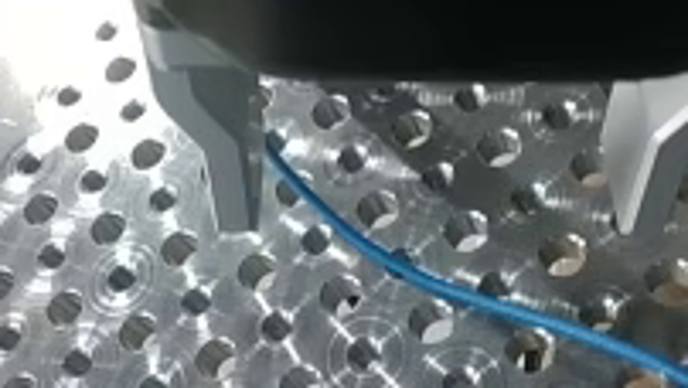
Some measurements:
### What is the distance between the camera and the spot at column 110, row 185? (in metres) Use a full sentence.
Along the camera's viewing axis, the spot at column 110, row 185 is 0.241 metres out.

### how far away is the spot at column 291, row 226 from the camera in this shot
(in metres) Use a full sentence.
Along the camera's viewing axis, the spot at column 291, row 226 is 0.220 metres out.

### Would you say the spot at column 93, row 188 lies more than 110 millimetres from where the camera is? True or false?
true

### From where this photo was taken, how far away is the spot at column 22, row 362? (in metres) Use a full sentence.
In this image, the depth of the spot at column 22, row 362 is roughly 0.225 metres.

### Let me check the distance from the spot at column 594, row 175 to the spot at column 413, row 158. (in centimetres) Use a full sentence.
distance from the spot at column 594, row 175 to the spot at column 413, row 158 is roughly 3.7 centimetres

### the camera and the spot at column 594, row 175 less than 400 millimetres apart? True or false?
true

